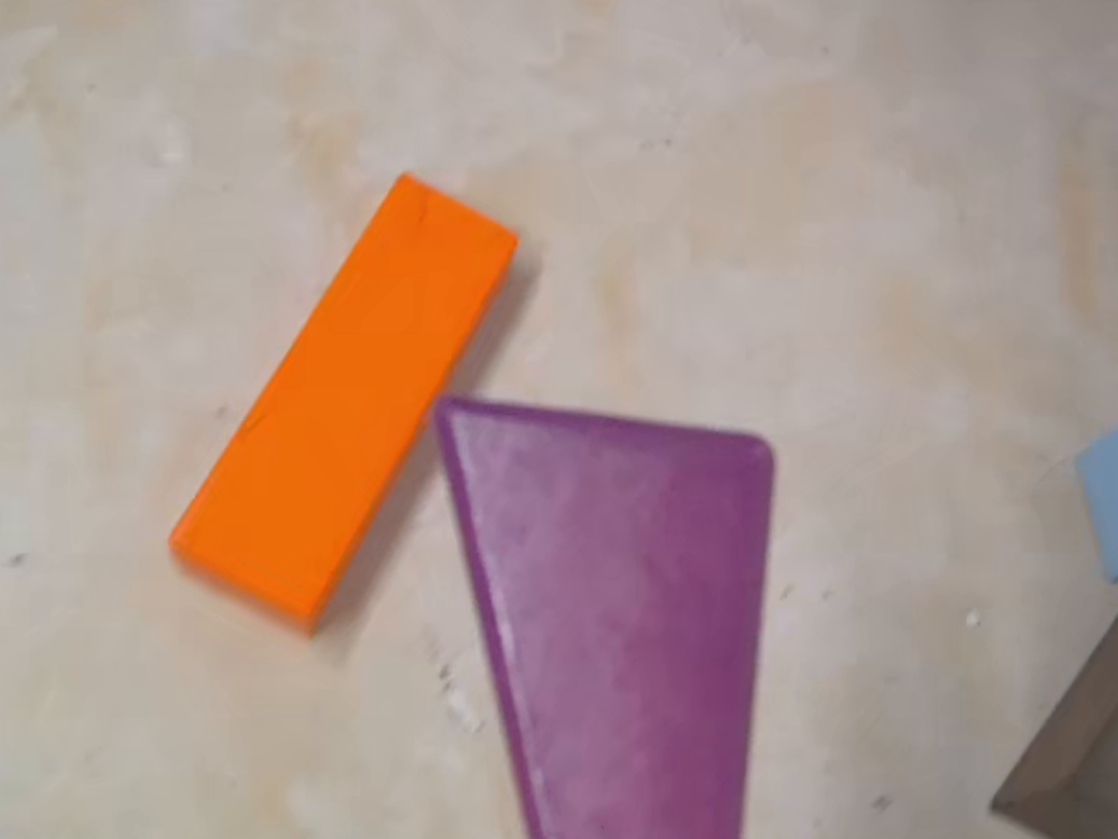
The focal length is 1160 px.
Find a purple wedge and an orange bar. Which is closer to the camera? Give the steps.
Purple wedge: at (610, 648), depth ≈ 7.9 cm
Orange bar: at (352, 402), depth ≈ 22.3 cm
Depths: 7.9 < 22.3
Closer to the camera: purple wedge
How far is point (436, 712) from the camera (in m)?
0.220
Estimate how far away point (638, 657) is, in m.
0.079
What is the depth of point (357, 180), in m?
0.260
